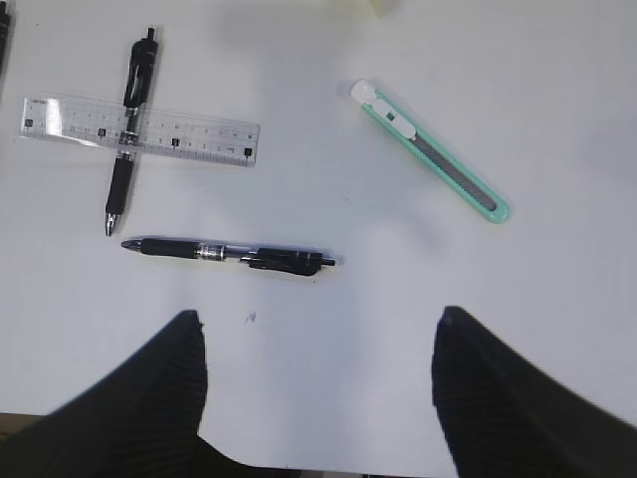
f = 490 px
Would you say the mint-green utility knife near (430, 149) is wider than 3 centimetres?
No
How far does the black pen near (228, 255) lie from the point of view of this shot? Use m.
0.326 metres
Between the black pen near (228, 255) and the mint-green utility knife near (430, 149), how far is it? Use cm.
14.9 centimetres
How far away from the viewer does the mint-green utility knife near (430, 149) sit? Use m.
0.312 metres
